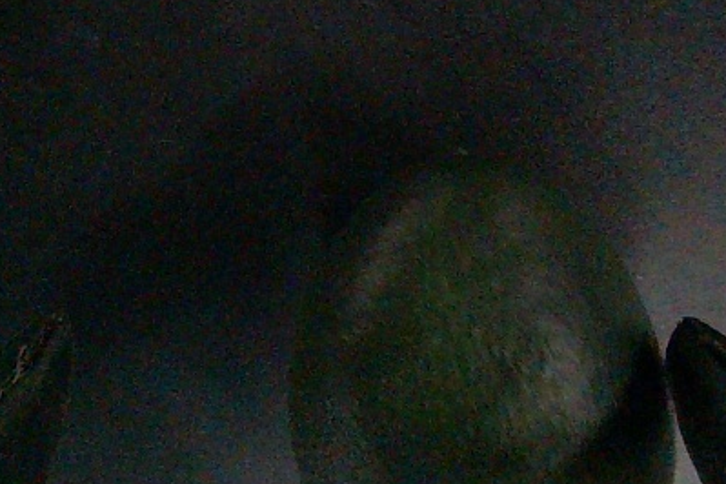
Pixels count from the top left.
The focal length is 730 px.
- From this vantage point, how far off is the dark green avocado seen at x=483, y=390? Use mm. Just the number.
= 86
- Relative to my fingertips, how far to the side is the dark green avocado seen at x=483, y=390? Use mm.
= 13 to the right
